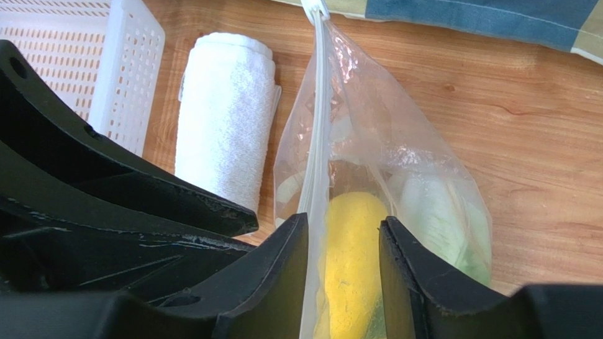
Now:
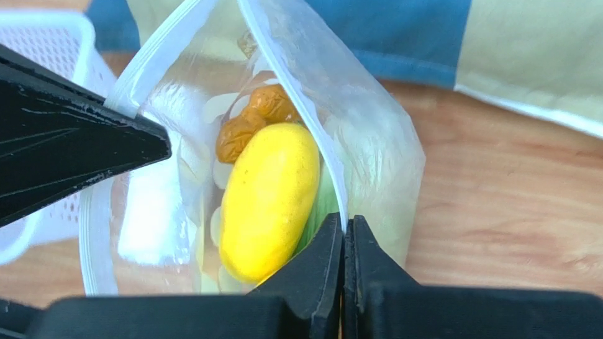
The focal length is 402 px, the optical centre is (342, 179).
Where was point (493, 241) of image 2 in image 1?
[591, 238]
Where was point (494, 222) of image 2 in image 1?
[595, 215]
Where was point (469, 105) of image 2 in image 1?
[579, 68]
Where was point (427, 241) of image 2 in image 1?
[509, 230]
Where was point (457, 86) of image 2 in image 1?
[575, 50]
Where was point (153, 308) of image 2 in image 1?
on the gripper
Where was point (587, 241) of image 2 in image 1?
out of view
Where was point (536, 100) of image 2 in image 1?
out of view
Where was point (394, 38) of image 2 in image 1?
out of view
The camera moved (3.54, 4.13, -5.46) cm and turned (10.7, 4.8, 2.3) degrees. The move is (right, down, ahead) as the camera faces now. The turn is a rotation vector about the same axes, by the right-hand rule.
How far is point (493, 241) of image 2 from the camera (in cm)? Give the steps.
In image 1: (591, 238)
Lens distortion: small
Without the rotation = (591, 238) rotated by (-10.7, -4.8, -2.3) degrees = (560, 303)
Shift in x = 560 − 493 = 67 px
Pixels from centre = 560 − 342 = 218 px
Depth = (focal length × move right − pixels from centre × move ahead) ÷ shift = (402 × 3.54 − 218 × (-5.46)) ÷ 67 = (1423.08 − (-1190.28)) ÷ 67 = 2613.36 ÷ 67 = 39.0 cm
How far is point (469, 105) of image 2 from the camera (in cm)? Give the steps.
In image 1: (579, 68)
Lens distortion: small
Without the rotation = (579, 68) rotated by (-10.7, -4.8, -2.3) degrees = (526, 141)
Shift in x = 526 − 469 = 57 px
Pixels from centre = 526 − 342 = 184 px
Depth = (focal length × move right − pixels from centre × move ahead) ÷ shift = (402 × 3.54 − 184 × (-5.46)) ÷ 57 = (1423.08 − (-1004.64)) ÷ 57 = 2427.72 ÷ 57 = 42.6 cm
